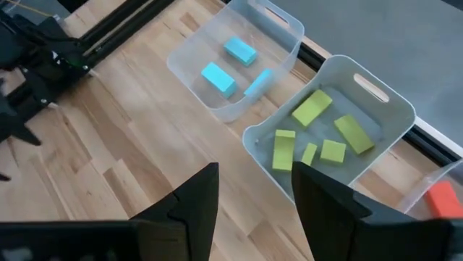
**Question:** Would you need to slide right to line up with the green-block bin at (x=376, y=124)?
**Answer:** Yes.

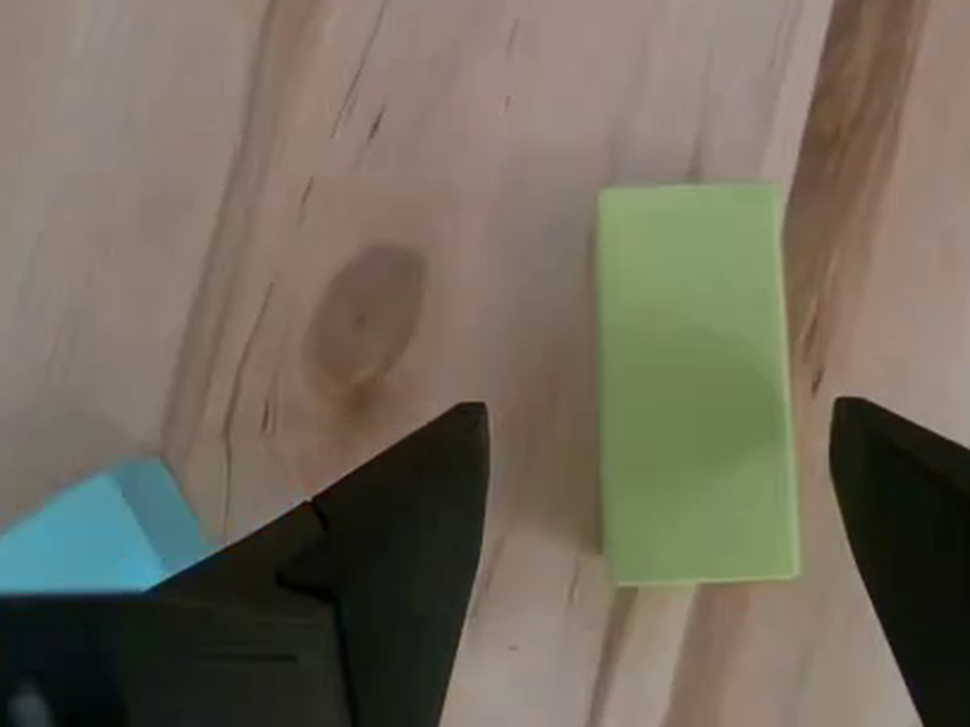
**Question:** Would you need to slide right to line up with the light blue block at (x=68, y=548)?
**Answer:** No.

